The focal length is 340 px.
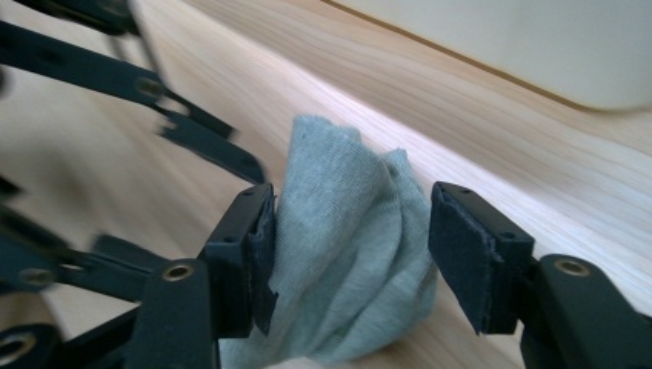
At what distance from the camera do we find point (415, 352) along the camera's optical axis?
0.122m

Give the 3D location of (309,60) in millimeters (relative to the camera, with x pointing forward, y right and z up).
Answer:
(184, -9, 68)

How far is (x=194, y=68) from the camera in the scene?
0.203 meters

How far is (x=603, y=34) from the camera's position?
0.342 feet

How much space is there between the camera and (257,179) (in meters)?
0.117

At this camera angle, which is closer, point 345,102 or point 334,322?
point 334,322

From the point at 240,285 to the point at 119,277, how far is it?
6.1 centimetres

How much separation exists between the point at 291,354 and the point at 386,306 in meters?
0.032

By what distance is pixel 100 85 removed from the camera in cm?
9.3

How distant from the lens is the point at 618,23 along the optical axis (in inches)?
3.89

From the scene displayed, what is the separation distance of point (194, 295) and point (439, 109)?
0.134 meters

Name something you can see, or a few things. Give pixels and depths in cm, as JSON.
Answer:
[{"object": "crumpled grey-green cloth", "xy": [339, 231], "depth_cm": 8.6}]

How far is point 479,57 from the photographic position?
0.495 feet

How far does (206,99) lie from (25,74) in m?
0.165

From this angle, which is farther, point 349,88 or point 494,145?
point 349,88

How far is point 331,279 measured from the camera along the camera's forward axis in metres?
0.091

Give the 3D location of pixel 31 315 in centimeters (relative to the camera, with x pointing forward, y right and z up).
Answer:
(18.0, -15.9, -7.1)
